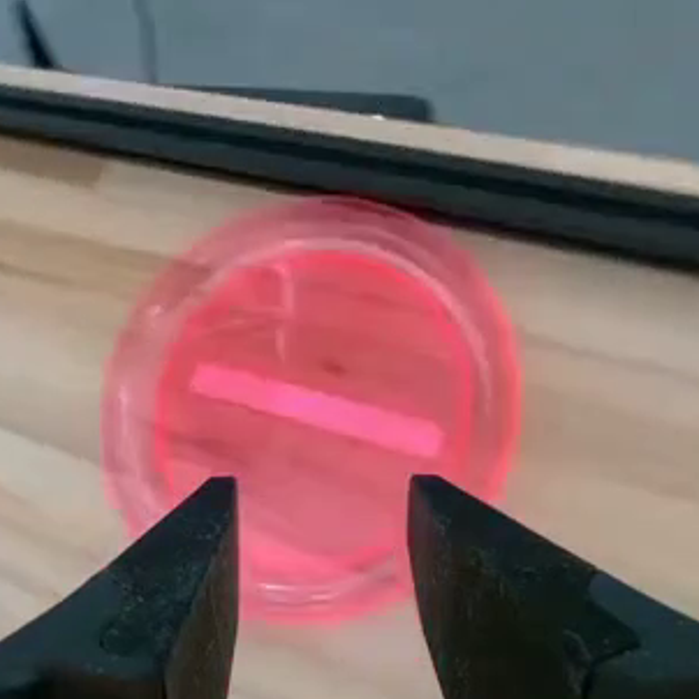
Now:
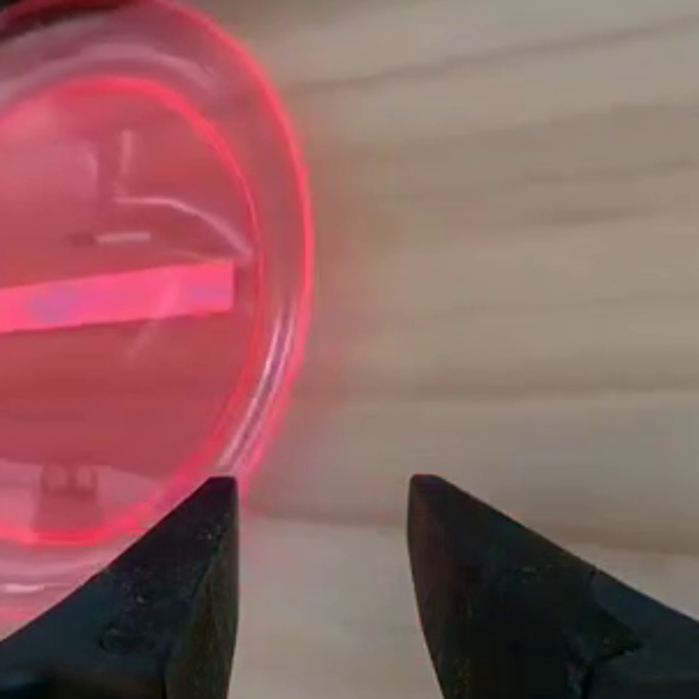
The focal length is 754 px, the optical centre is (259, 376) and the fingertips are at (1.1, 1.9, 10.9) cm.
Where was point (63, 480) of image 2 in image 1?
[285, 530]
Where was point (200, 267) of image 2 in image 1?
[418, 422]
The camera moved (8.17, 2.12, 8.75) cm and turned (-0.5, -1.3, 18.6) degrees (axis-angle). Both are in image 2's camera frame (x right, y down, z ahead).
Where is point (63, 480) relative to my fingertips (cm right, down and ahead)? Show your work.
Same point in image 1: (285, 530)
Lens distortion: small
With the camera's turn undone = (285, 530) rotated by (0.5, 1.3, -18.6) degrees = (349, 504)
Shift in x = 349 - 63 = 286 px
Pixels from centre = 349 - 259 = 90 px
Depth = (focal length * move right - pixels from centre * move ahead) / shift = (754 * 8.17 - 90 * 8.75) / 286 = (6160.18 - 787.5) / 286 = 5372.68 / 286 = 18.8 cm
Right of the camera = (x - centre x) * depth / focal length = (63 - 259) * 18.8 / 754 = -4.9 cm
Down from the camera = (y - centre y) * depth / focal length = (480 - 376) * 18.8 / 754 = 2.6 cm
Offset = (right, down, depth) - fingertips = (-4.9, 2.6, 18.8) - (1.1, 1.9, 10.9) = (-6.0, 0.7, 7.9) cm
Is that point where the fingertips would close? no
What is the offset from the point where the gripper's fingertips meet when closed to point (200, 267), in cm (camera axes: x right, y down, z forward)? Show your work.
Same point in image 1: (418, 422)
Lens distortion: small
With the camera's turn undone = (418, 422) rotated by (0.5, 1.3, -18.6) degrees = (441, 360)
Shift in x = 441 - 200 = 241 px
Pixels from centre = 441 - 259 = 182 px
Depth = (focal length * move right - pixels from centre * move ahead) / shift = (754 * 8.17 - 182 * 8.75) / 241 = (6160.18 - 1592.5) / 241 = 4567.68 / 241 = 19.0 cm
Right of the camera = (x - centre x) * depth / focal length = (200 - 259) * 19.0 / 754 = -1.5 cm
Down from the camera = (y - centre y) * depth / focal length = (267 - 376) * 19.0 / 754 = -2.7 cm
Offset = (right, down, depth) - fingertips = (-1.5, -2.7, 19.0) - (1.1, 1.9, 10.9) = (-2.6, -4.6, 8.1) cm
Is that point where the fingertips would close? no
